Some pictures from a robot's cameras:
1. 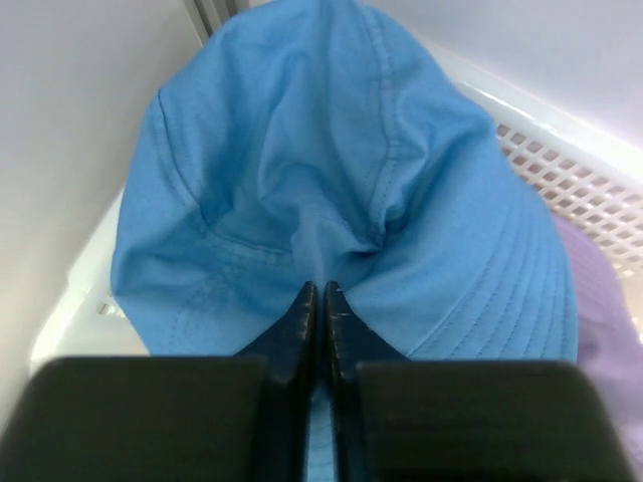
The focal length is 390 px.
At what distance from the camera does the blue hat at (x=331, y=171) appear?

approximately 19.0 centimeters

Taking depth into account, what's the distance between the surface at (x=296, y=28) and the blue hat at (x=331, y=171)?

approximately 6.8 centimeters

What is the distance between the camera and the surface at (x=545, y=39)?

approximately 18.5 centimeters

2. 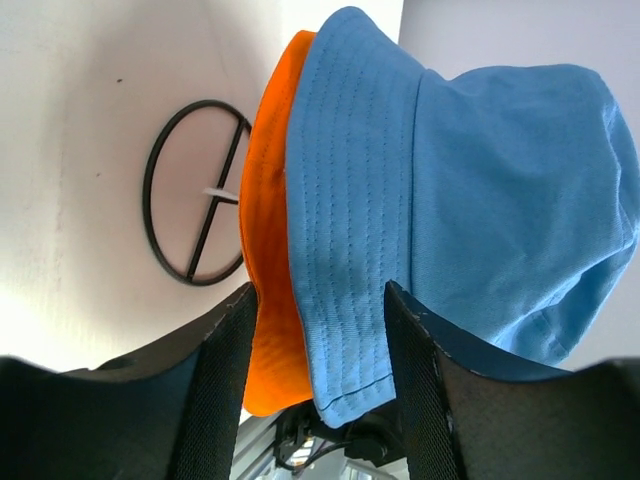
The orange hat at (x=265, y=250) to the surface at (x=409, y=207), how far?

approximately 6.0 centimeters

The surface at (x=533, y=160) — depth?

approximately 15.8 centimeters

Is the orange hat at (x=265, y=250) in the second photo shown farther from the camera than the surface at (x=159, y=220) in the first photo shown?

no

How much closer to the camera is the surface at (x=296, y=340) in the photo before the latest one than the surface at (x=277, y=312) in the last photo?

7.1 centimeters

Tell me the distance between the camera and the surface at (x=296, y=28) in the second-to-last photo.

approximately 18.2 centimeters

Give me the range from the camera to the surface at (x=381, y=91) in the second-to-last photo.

approximately 16.6 centimeters

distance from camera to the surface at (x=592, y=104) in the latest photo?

approximately 15.9 centimeters

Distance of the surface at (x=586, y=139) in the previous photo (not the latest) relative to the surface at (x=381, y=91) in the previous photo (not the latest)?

approximately 12.5 centimeters

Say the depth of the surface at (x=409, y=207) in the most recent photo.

approximately 15.7 centimeters

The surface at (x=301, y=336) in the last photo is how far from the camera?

approximately 16.7 centimeters

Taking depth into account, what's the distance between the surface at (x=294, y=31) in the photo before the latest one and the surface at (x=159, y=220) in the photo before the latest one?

approximately 10.8 centimeters

